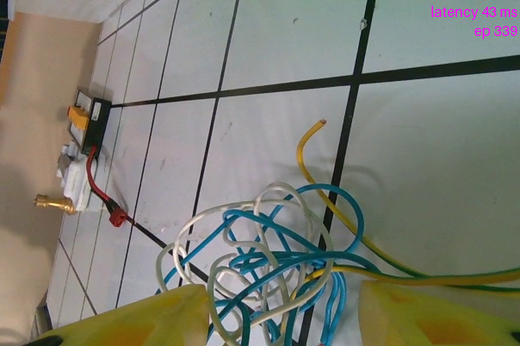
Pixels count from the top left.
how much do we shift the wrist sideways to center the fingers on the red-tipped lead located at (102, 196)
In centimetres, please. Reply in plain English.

The left/right displacement of the red-tipped lead located at (102, 196) relative to the tool tip is 16 centimetres left.

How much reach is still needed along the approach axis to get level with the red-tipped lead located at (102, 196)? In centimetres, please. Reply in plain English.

In the gripper's forward direction, the gap from the tips to the red-tipped lead located at (102, 196) measures 20 centimetres.

